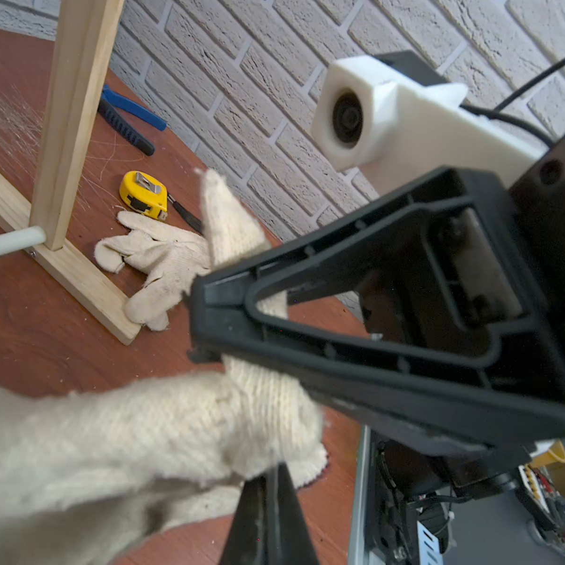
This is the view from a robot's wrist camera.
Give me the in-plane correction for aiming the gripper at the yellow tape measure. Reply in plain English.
15 cm to the left and 1 cm up to line up with the yellow tape measure.
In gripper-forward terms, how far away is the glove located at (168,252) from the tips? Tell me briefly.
26 cm more.
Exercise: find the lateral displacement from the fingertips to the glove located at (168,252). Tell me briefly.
Around 11 cm to the left.
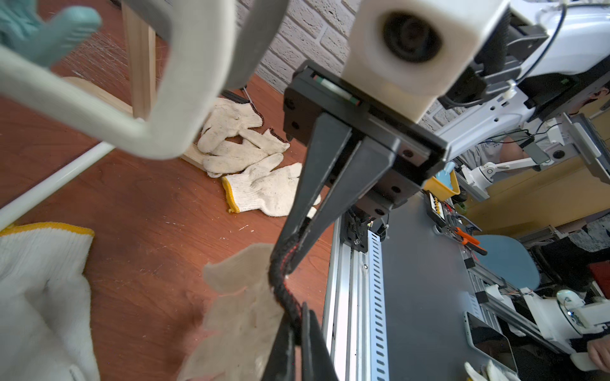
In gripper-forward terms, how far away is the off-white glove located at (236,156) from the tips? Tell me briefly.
33 cm more.
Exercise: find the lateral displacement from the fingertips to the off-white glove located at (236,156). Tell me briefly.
Around 12 cm to the left.
